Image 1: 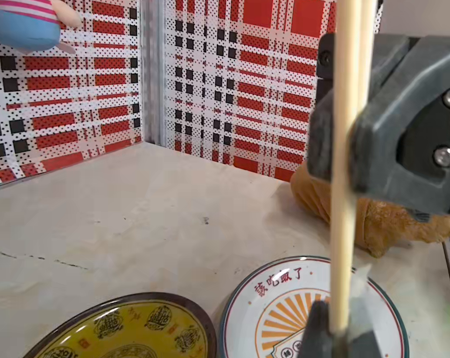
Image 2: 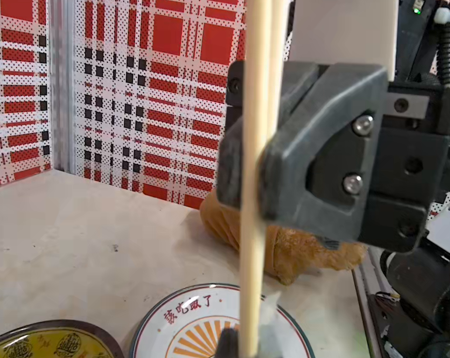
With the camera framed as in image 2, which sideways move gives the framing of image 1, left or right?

left

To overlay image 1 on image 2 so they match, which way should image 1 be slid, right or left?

left

